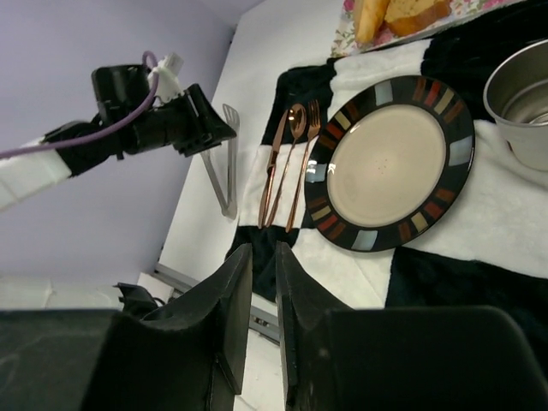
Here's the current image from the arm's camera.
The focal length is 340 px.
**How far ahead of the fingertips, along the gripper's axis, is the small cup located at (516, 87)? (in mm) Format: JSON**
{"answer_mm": 176}

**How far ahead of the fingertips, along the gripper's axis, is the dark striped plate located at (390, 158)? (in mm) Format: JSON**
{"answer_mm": 228}

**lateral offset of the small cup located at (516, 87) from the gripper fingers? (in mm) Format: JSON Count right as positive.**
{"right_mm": 209}

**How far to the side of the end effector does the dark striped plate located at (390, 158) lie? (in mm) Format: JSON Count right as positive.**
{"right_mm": 146}

